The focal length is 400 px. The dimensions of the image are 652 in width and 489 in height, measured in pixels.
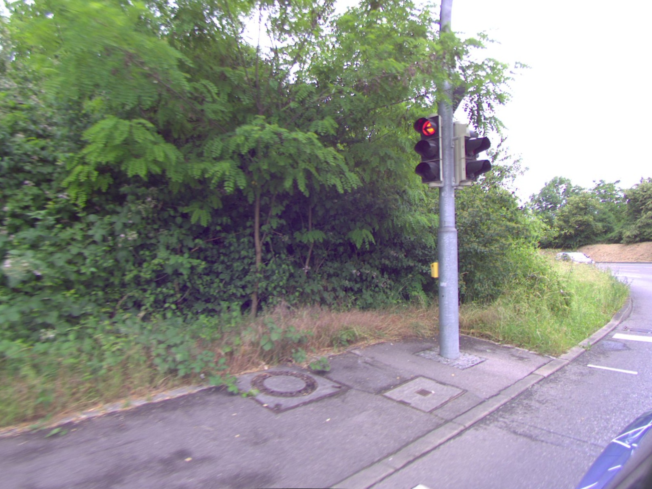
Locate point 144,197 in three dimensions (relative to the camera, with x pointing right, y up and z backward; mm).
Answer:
(-2372, 589, -5147)

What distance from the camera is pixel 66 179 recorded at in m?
4.68

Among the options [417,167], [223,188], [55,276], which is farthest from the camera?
[223,188]

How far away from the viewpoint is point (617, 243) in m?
47.6

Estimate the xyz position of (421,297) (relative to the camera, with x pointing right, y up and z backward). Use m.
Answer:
(1.72, -0.91, -7.42)

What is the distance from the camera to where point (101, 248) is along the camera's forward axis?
458 cm

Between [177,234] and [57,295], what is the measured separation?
1.61 meters

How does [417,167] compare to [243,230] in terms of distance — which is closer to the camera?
[417,167]

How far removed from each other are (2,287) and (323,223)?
436cm

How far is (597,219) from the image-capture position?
50.3m

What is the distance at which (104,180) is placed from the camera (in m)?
5.44

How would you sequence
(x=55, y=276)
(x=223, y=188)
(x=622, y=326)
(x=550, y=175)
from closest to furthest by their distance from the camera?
(x=55, y=276) < (x=223, y=188) < (x=622, y=326) < (x=550, y=175)

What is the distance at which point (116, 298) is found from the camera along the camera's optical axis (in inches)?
201

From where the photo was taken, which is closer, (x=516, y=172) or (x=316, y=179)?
(x=316, y=179)

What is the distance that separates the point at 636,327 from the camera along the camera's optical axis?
814cm

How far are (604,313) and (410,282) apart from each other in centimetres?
440

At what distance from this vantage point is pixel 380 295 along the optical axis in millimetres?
7219

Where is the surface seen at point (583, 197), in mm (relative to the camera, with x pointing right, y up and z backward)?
(30908, 5416, -50823)

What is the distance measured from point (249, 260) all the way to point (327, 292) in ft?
4.95

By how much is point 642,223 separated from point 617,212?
7748mm

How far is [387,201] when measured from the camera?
6137mm

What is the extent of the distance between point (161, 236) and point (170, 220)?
396 mm

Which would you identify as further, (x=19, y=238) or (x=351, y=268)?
(x=351, y=268)
